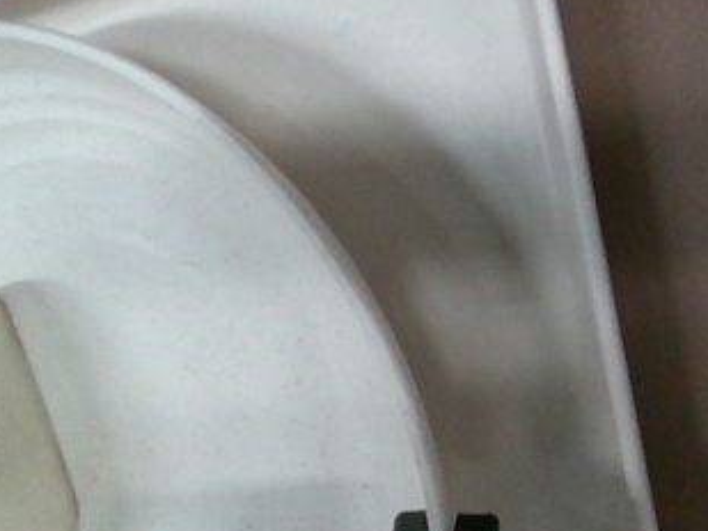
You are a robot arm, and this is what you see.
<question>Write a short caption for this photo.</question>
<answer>White dish resting on a white tray</answer>
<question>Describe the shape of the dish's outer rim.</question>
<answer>Round, a curved arc</answer>
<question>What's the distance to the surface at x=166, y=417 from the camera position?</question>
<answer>Approximately 19.3cm</answer>
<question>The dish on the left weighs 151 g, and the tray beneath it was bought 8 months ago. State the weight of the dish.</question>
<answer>151 g</answer>
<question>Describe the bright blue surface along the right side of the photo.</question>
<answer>That surface is brown, not blue.</answer>
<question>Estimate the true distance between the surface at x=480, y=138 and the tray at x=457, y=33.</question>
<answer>Approximately 2.0cm</answer>
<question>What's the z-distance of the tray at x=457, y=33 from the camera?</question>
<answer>Approximately 16.3cm</answer>
